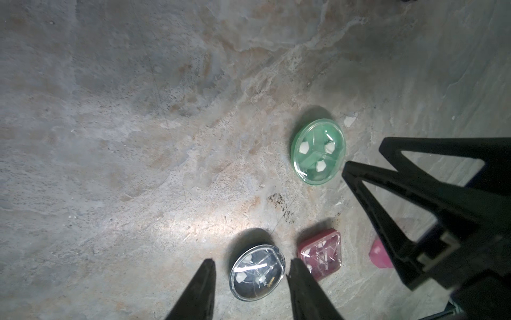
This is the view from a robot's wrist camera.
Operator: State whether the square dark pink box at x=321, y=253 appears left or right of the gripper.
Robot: right
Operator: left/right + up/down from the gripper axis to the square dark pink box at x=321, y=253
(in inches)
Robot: 3.9 to the right / 5.3 down
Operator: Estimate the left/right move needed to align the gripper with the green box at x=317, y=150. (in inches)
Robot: 3.4 to the right
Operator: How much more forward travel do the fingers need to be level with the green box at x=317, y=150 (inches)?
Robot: 6.0
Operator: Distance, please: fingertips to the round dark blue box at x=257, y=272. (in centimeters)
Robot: 16.0
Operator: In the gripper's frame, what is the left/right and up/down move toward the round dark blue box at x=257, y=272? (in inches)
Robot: 0.2 to the right / 5.3 down
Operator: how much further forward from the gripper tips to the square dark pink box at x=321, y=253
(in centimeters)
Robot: 11.2
